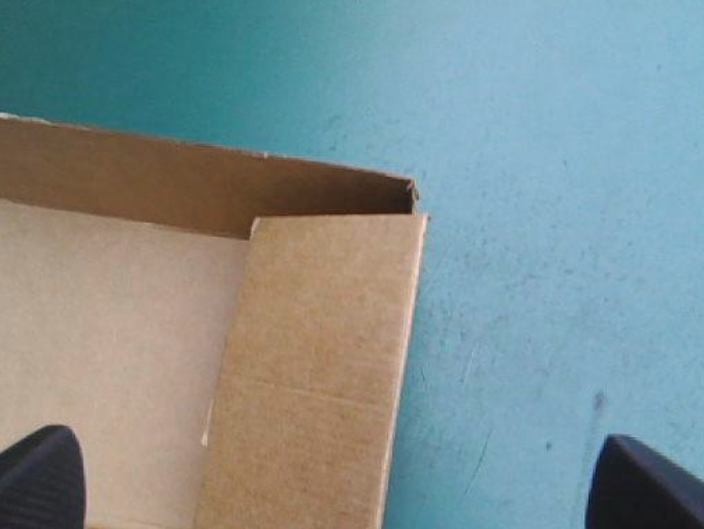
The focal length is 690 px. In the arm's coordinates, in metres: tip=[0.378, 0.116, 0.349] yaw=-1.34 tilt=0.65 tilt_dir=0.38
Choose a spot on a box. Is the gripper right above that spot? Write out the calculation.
Box: at (198, 305)
Going straight down, the gripper lands at: (374, 487)
Error right in the picture ≈ -0.110 m
Error up in the picture ≈ 0.104 m
Picture right, in the arm's axes = (cos(yaw), sin(yaw)) = (cos(-1.34), sin(-1.34)) = (0.229, -0.973)
Picture up, in the arm's axes = (-sin(yaw), cos(yaw)) = (0.973, 0.229)
Move = error right × picture right + error up × picture up = -0.110 × (0.229, -0.973) + 0.104 × (0.973, 0.229) = (0.076, 0.131) m
Goal = tip + move = (0.378, 0.116) + (0.076, 0.131) = (0.454, 0.247) m
Length of the move = √(0.076² + 0.131²) = 0.151 m
Lined up (within 0.02 m)? 0.151 ≥ 0.02, so no
